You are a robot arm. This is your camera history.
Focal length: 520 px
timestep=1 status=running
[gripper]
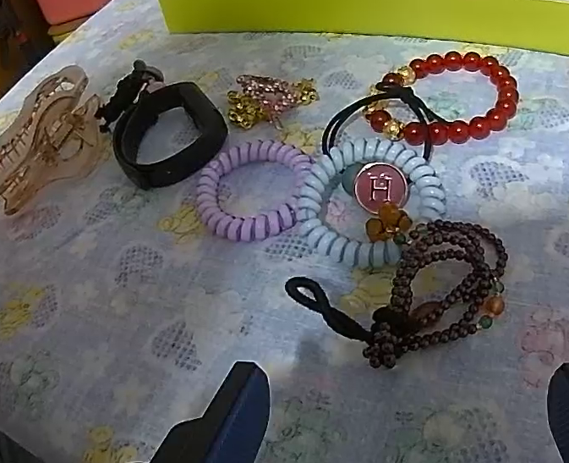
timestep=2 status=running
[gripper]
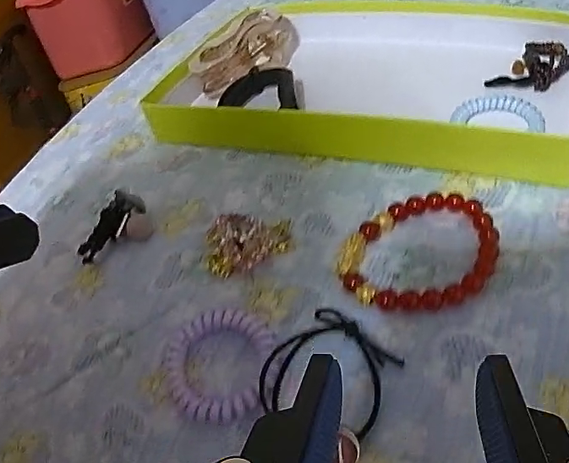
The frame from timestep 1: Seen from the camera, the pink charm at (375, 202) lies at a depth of 19.2 cm.
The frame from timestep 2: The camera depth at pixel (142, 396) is 21.8 cm.
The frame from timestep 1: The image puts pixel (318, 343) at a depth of 16.6 cm.
